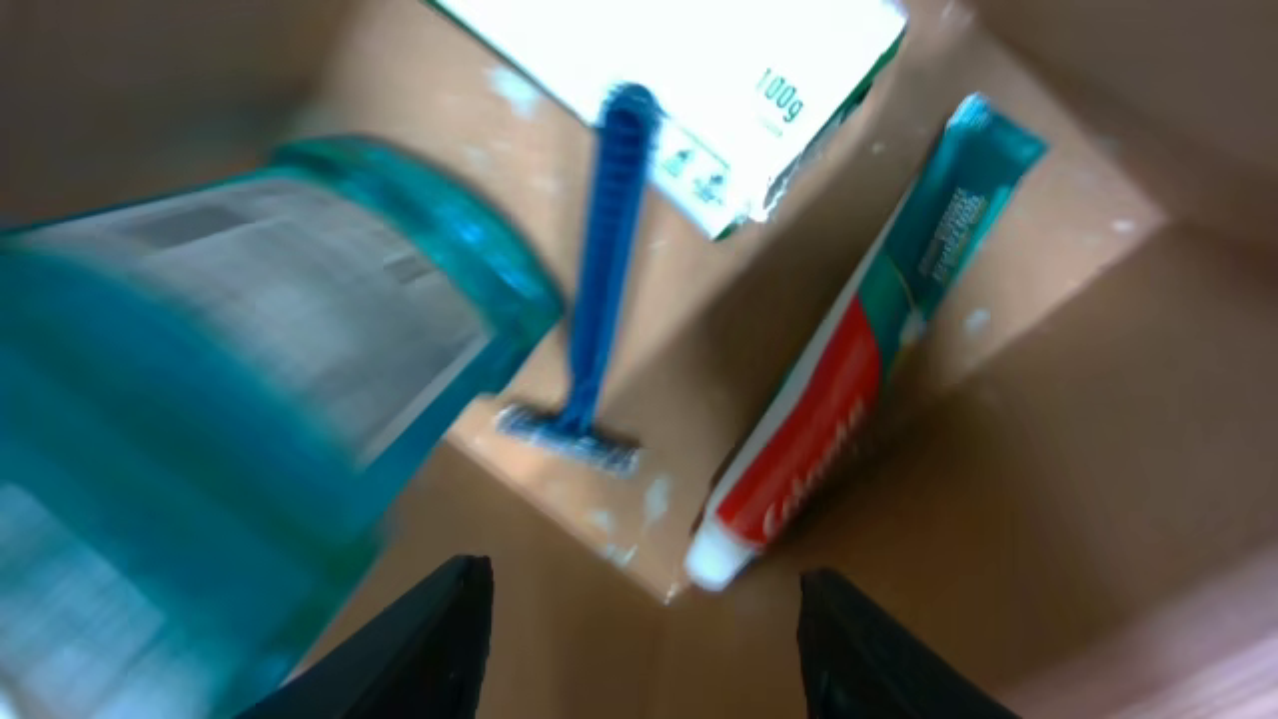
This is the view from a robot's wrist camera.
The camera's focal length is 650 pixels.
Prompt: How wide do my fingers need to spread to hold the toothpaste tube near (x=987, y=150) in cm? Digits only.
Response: 2.1

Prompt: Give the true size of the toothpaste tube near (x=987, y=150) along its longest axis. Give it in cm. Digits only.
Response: 14.8

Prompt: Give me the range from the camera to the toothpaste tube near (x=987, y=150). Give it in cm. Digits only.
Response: 14.4

